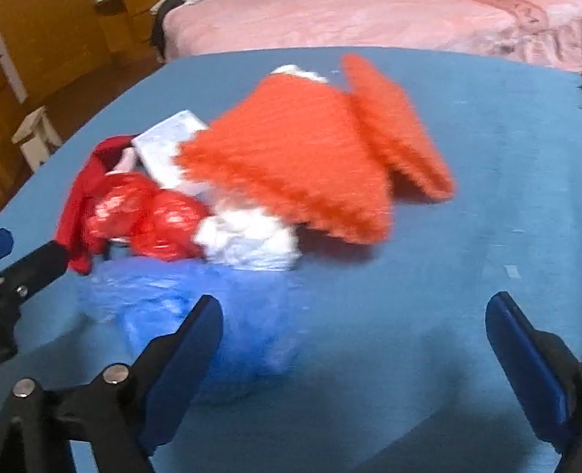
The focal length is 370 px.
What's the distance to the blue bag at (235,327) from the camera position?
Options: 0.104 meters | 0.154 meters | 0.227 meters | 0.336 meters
0.154 meters
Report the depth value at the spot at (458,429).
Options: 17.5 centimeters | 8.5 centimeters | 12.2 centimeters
12.2 centimeters
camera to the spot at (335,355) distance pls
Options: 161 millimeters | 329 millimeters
161 millimeters
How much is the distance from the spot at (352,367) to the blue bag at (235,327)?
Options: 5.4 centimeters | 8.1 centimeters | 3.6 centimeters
5.4 centimeters
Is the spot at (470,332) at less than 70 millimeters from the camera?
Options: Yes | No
No
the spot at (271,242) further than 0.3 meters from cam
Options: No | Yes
No
